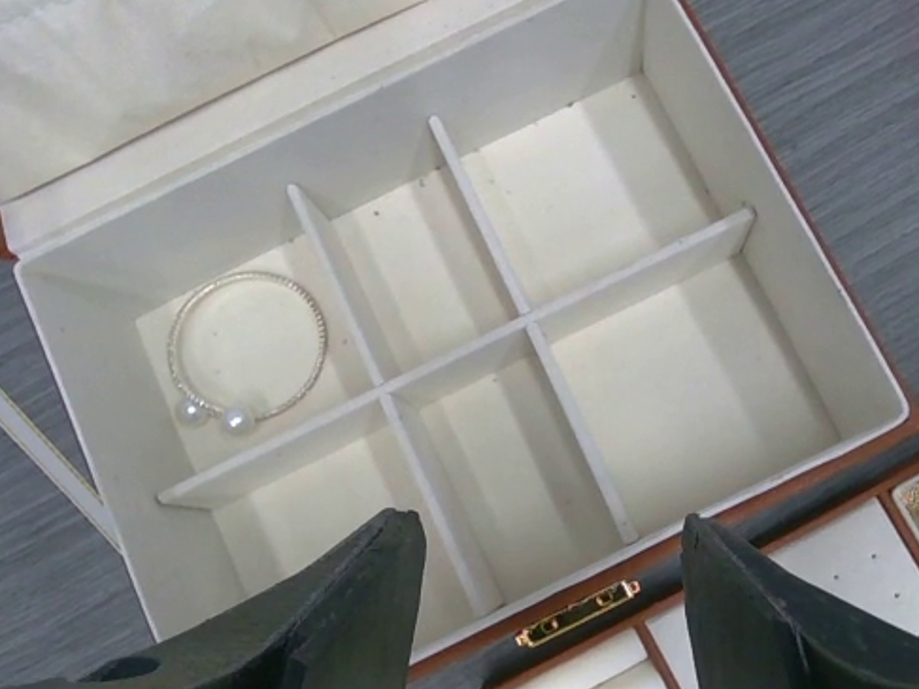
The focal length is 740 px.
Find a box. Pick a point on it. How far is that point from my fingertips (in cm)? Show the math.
Where the fingertips would meet: pixel (549, 529), depth ≈ 14.9 cm
Box: pixel (599, 335), depth ≈ 27.2 cm
Ahead = object depth − fingertip depth = 27.2 − 14.9 = 12.3 cm
Right of the fingertips ≈ 1.6 cm
Down from the fingertips ≈ -5.6 cm
Total distance = √(ahead² + right² + down²) = √(12.3² + 1.6² + (-5.6)²) = 13.6 cm
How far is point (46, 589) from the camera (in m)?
0.276
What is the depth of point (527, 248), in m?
0.278
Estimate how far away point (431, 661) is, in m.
0.209
